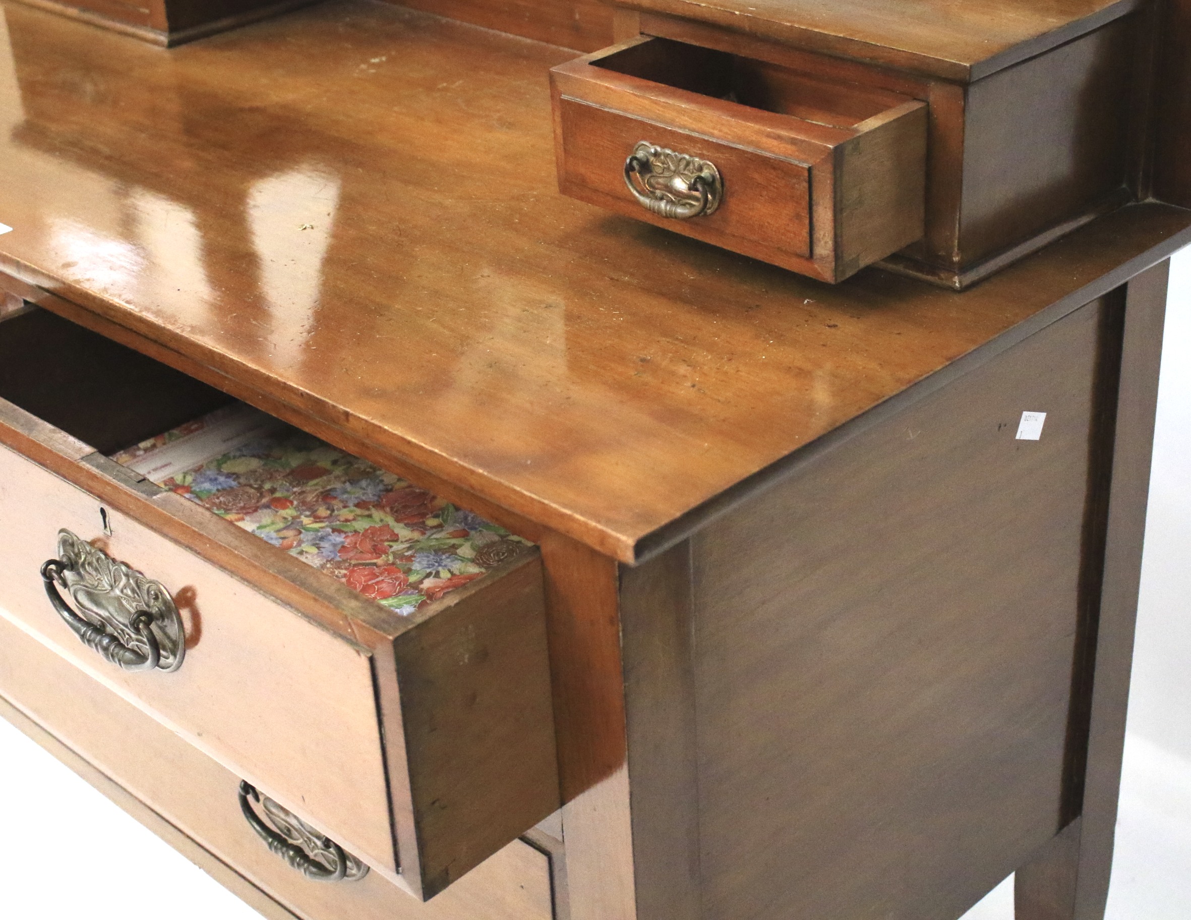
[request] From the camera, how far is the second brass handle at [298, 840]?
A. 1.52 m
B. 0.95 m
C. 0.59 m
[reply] A.
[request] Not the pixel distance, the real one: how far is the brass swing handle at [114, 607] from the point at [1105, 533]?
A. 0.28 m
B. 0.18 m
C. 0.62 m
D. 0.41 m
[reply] C.
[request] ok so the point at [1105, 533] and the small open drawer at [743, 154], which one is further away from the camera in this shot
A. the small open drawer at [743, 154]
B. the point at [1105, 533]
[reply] B.
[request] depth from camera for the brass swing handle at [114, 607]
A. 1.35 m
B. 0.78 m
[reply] A.
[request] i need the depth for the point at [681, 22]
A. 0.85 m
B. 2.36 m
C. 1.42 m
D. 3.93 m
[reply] C.
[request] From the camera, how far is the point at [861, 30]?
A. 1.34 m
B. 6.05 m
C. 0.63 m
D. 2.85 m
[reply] A.
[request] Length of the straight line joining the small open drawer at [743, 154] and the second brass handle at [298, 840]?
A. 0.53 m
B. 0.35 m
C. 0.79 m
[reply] A.
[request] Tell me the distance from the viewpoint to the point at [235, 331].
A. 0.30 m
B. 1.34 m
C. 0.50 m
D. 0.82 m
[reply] B.
